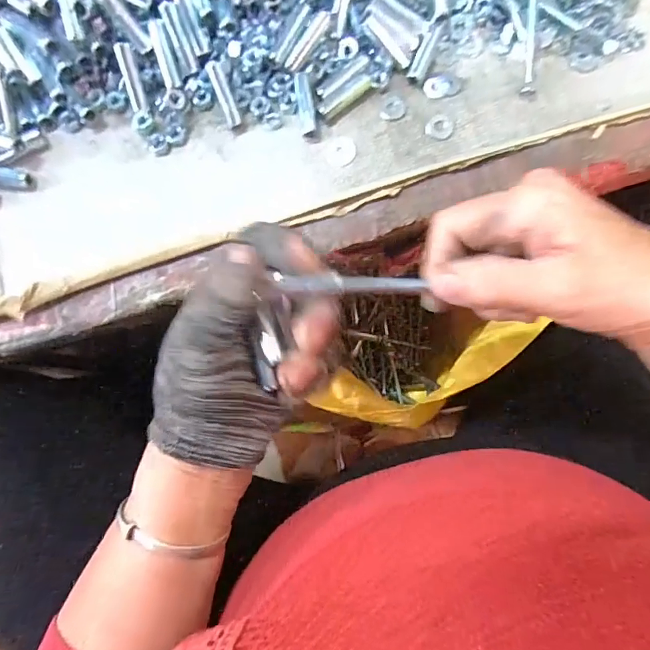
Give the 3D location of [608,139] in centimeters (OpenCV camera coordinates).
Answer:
(19.5, -12.8, 31.4)

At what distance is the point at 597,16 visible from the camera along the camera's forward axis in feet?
1.048

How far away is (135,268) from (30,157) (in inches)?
4.46

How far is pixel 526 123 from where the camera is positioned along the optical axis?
316 millimetres

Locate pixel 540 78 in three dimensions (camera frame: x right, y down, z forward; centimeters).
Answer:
(15.1, -17.3, 32.0)

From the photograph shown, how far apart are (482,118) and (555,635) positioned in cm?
29.8

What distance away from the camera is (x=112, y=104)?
0.327 metres

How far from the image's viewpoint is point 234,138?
12.75 inches

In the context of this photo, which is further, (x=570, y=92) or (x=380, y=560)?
(x=570, y=92)

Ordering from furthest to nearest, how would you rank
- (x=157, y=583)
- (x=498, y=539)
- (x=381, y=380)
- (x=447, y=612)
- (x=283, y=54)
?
(x=381, y=380), (x=283, y=54), (x=157, y=583), (x=498, y=539), (x=447, y=612)

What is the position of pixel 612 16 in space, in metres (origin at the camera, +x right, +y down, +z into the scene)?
(0.200, -0.215, 0.319)

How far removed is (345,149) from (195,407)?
20.3cm

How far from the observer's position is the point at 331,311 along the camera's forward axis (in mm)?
234

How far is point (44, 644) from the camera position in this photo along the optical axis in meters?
0.256

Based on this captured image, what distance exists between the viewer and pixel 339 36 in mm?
315

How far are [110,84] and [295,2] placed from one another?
141 mm

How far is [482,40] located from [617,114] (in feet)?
0.350

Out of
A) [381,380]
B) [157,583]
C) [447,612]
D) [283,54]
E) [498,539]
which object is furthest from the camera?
[381,380]

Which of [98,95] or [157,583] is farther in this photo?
[98,95]

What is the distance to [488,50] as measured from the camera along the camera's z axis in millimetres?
327

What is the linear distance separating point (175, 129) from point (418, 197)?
0.176m

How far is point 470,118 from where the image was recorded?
0.318 meters

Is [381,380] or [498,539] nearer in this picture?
[498,539]
